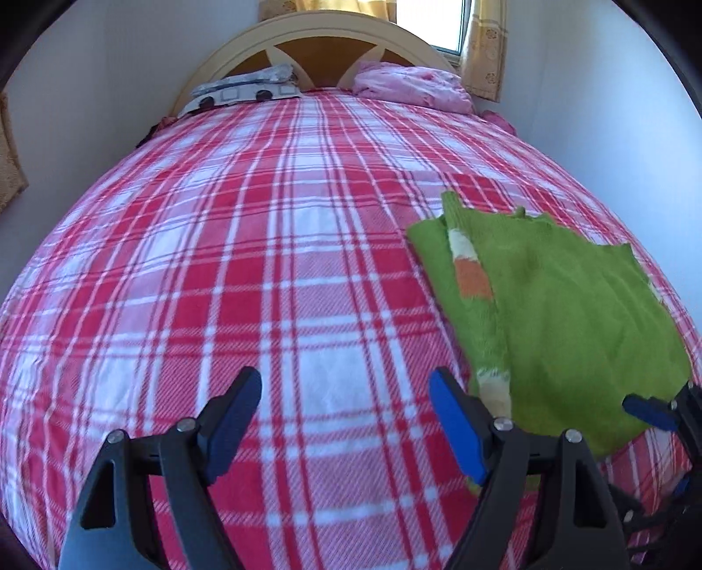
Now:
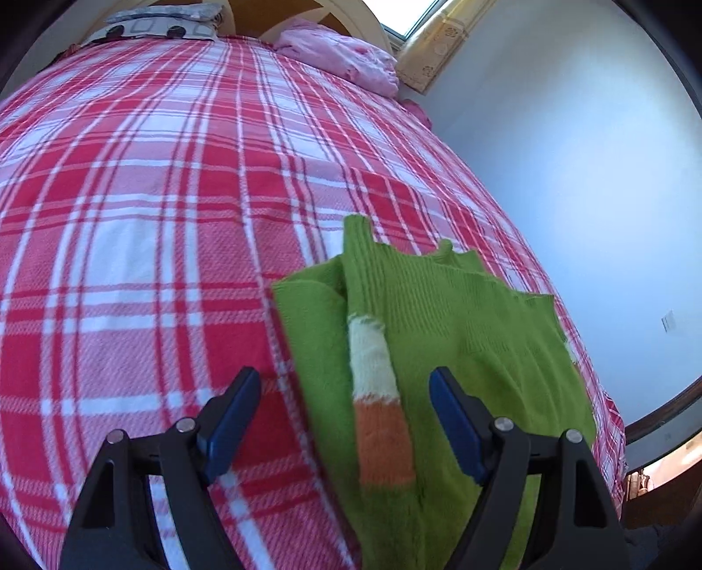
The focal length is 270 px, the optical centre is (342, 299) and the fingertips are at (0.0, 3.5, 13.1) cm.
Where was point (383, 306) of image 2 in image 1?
[469, 229]
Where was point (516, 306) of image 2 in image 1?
[589, 248]
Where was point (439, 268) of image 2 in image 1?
[512, 219]
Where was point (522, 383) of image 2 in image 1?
[598, 298]
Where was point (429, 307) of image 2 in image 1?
[504, 235]
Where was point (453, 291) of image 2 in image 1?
[523, 231]
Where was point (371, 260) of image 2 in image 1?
[460, 211]
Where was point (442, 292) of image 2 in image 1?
[515, 230]
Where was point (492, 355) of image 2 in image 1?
[560, 269]
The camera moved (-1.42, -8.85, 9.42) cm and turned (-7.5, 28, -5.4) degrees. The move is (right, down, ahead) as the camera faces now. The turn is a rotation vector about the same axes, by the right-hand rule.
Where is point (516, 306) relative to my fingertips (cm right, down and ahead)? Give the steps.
In image 1: (589, 248)
Lens distortion: too large to triangulate
Depth ≈ 26.0 cm
Right of the camera ≈ 19.7 cm
Down from the camera ≈ 0.8 cm
Offset = (right, down, depth) − fingertips = (19.7, 0.8, 26.0) − (0.0, 3.5, 13.1) = (19.7, -2.7, 12.9) cm
Would closing now pinch that exact spot? no
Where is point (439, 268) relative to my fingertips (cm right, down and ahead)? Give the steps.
In image 1: (512, 219)
Lens distortion: too large to triangulate
Depth ≈ 20.6 cm
Right of the camera ≈ 7.8 cm
Down from the camera ≈ -2.5 cm
Offset = (right, down, depth) − fingertips = (7.8, -2.5, 20.6) − (0.0, 3.5, 13.1) = (7.8, -6.0, 7.5) cm
Would closing now pinch that exact spot? no
